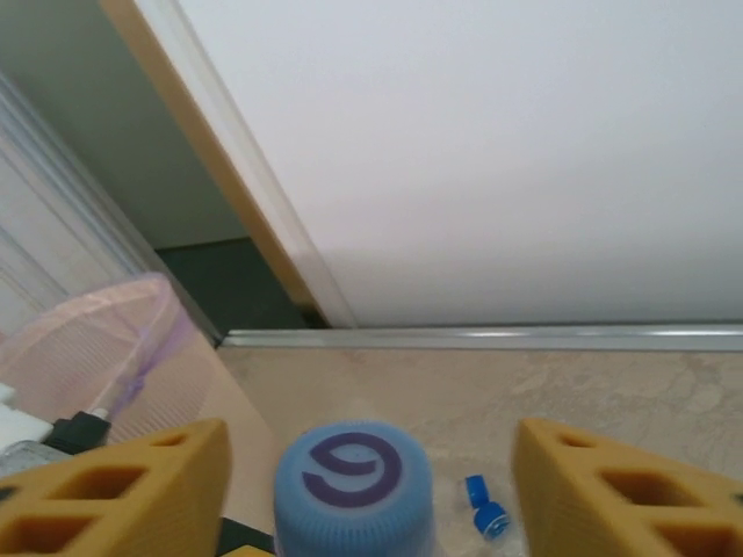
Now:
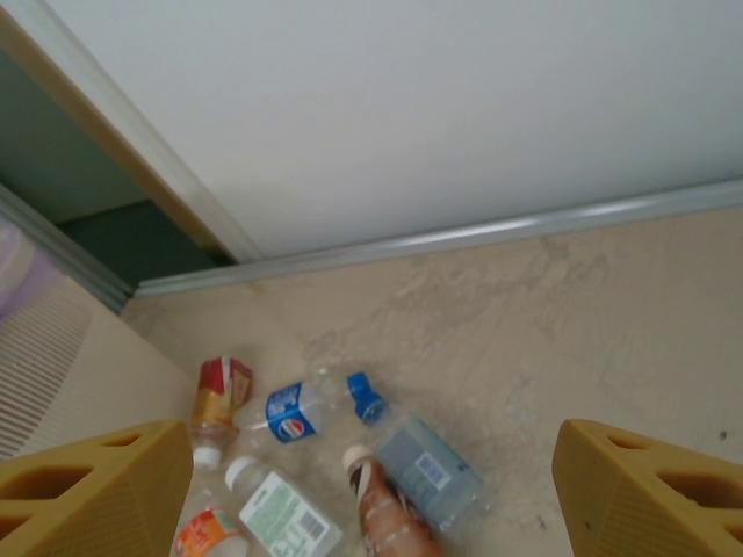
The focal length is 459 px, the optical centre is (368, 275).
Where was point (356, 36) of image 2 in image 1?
[511, 131]
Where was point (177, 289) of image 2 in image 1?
[269, 344]
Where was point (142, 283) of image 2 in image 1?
[232, 332]
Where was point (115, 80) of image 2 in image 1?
[260, 145]
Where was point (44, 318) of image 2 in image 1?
[179, 372]
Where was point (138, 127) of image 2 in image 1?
[269, 187]
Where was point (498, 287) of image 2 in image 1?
[634, 402]
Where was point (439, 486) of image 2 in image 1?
out of view
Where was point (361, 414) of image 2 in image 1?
[480, 526]
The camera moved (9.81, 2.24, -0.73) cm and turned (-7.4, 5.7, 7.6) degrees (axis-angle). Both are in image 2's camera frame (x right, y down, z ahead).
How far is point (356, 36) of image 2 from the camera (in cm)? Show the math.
In image 1: (511, 131)
Lens distortion: small
Corrected for the turn = (511, 131) rotated by (7.4, -5.7, -7.6) degrees = (444, 52)
Disparity in x = 444 - 356 = 88 px
Pixels from centre = 444 - 368 = 76 px
Depth = (focal length * move right - pixels from centre * move ahead) / disparity = (459 * 9.81 - 76 * (-0.73)) / 88 = (4502.79 - (-55.48)) / 88 = 4558.27 / 88 = 51.8 cm
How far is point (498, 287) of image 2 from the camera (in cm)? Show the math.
In image 1: (634, 402)
Lens distortion: small
Corrected for the turn = (634, 402) rotated by (7.4, -5.7, -7.6) degrees = (581, 305)
Disparity in x = 581 - 498 = 83 px
Pixels from centre = 581 - 368 = 213 px
Depth = (focal length * move right - pixels from centre * move ahead) / disparity = (459 * 9.81 - 213 * (-0.73)) / 83 = (4502.79 - (-155.49)) / 83 = 4658.28 / 83 = 56.1 cm
